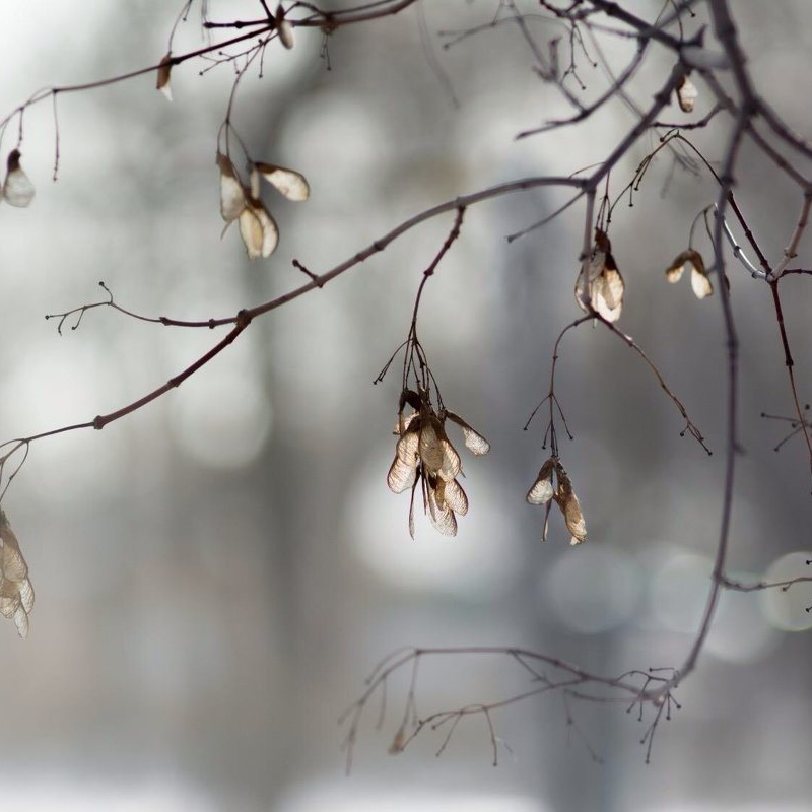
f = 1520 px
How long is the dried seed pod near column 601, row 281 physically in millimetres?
41 mm.
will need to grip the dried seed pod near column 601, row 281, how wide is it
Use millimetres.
22 mm.
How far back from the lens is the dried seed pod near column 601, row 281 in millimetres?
680 mm.
